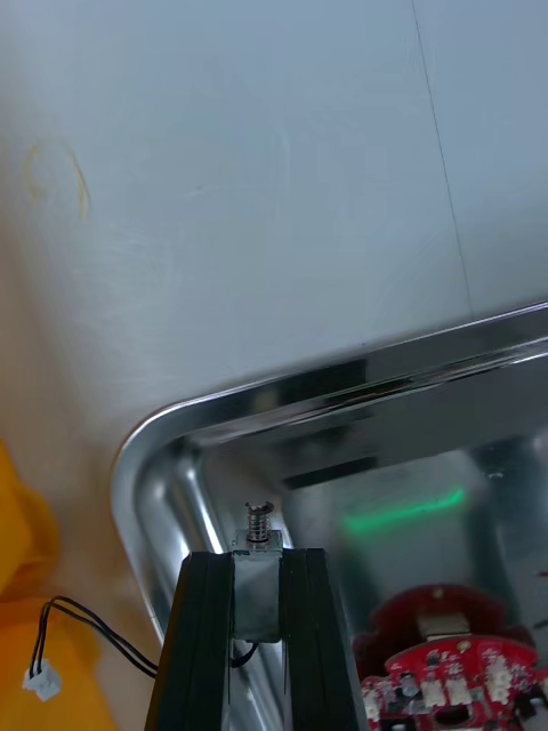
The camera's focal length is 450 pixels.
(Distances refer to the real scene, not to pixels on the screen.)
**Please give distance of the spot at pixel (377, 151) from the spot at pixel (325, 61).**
That's roughly 37 millimetres.

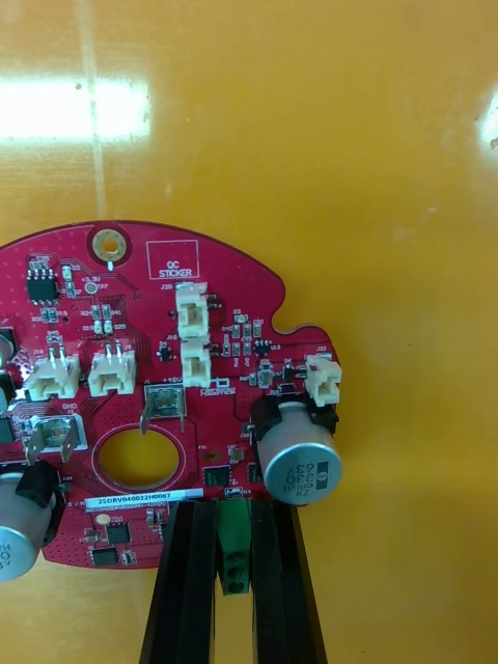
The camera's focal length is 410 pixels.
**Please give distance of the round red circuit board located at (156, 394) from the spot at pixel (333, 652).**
That's roughly 105 millimetres.

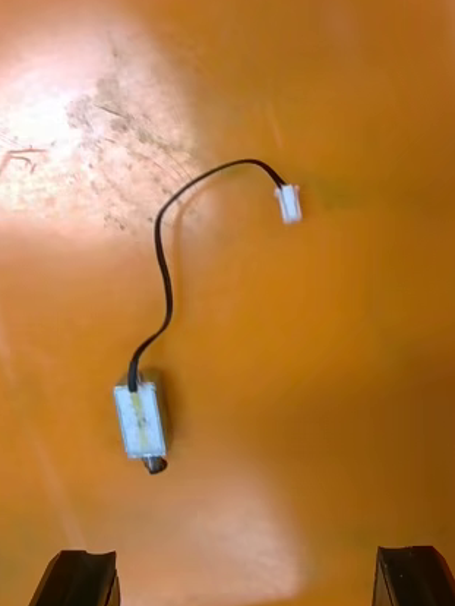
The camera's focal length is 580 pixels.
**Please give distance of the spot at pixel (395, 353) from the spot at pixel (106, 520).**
That's roughly 98 millimetres.

